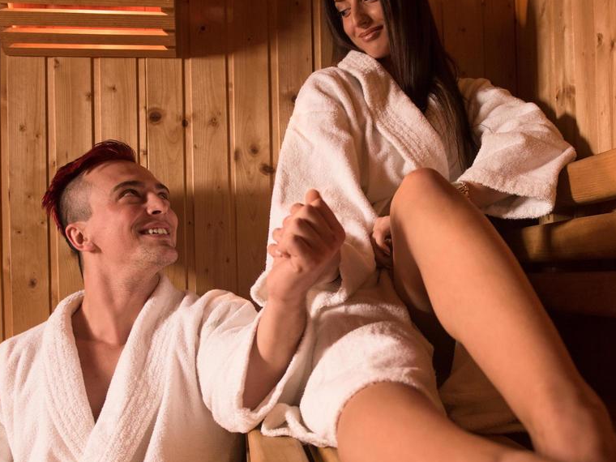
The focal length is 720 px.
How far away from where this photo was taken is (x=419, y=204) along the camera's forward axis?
1.02m

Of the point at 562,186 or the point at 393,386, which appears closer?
the point at 393,386

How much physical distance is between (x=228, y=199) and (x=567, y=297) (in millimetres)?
901

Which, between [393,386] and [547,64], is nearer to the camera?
[393,386]

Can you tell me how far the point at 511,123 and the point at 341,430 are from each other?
90 cm

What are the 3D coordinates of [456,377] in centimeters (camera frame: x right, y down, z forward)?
(25, 24, 117)

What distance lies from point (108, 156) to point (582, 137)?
1.08 m

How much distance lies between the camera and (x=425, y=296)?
46.5 inches

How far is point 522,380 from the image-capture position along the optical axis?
0.77m

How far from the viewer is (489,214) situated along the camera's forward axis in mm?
1480

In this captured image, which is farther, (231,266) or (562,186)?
(231,266)

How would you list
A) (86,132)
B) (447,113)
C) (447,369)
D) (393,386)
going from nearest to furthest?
(393,386)
(447,369)
(447,113)
(86,132)

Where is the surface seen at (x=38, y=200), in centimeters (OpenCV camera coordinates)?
(-68, -7, 189)

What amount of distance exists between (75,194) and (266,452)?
2.86 feet

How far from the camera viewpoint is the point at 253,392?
120cm

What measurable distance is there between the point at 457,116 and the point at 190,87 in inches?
27.9

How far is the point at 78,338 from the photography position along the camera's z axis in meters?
1.60

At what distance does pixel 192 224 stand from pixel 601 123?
1010 millimetres

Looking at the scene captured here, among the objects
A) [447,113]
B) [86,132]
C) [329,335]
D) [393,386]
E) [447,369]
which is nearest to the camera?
[393,386]

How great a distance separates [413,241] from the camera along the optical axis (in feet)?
3.33

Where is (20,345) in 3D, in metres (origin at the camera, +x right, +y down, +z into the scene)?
(-0.60, 0.24, 1.56)

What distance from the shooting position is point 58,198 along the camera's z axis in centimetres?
175

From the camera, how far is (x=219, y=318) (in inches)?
57.4
